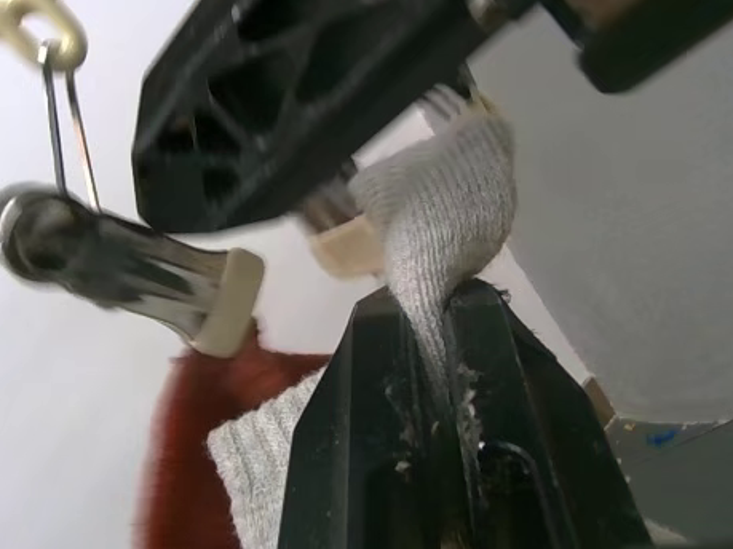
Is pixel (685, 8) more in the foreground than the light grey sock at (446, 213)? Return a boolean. true
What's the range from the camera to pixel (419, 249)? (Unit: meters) 0.090 meters
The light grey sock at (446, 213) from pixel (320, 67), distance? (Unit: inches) 1.2 inches
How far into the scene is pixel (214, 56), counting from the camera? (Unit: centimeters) 7.6 centimeters
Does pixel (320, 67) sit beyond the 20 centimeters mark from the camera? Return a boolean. false
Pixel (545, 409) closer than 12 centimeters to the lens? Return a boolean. true
